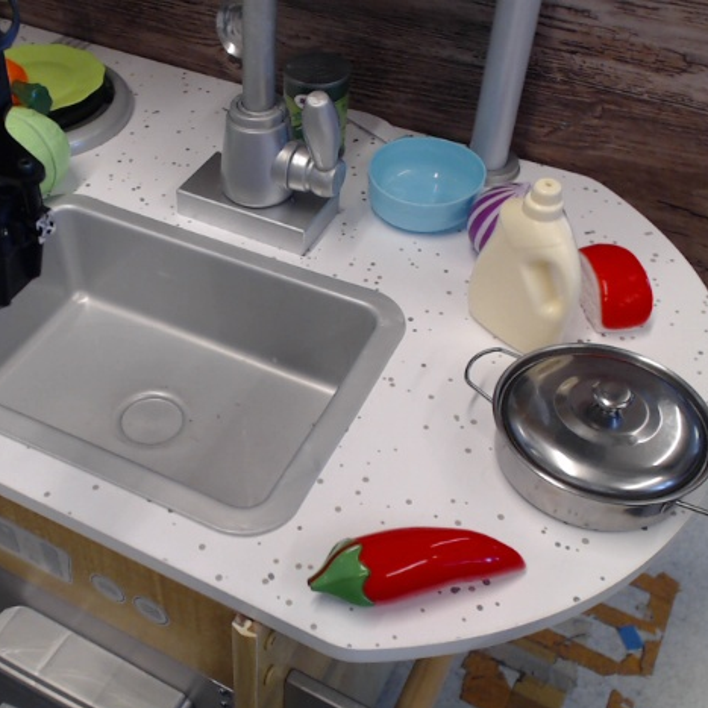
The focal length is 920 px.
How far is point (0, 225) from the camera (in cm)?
32.6
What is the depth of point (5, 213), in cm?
32.6
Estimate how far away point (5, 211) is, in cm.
32.6
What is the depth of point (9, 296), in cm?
35.7
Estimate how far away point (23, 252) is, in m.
0.36
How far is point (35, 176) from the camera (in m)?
0.32
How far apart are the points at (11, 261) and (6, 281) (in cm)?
1.3
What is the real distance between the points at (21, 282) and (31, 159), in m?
0.06
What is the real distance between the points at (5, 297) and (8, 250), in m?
0.03
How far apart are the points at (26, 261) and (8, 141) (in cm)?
5.4
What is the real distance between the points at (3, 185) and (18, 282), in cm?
5.0
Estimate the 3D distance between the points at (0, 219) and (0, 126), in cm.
3.6
